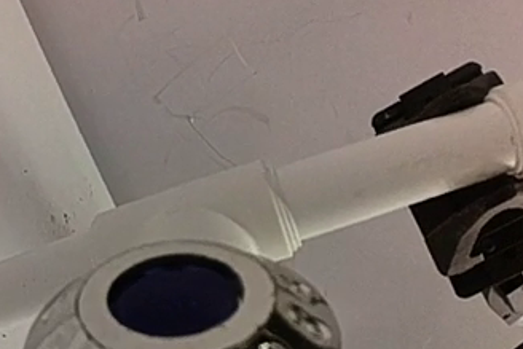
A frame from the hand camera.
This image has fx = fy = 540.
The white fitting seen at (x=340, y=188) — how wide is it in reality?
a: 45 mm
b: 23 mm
b: 23 mm
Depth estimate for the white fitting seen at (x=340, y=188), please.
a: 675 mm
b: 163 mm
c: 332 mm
b: 163 mm
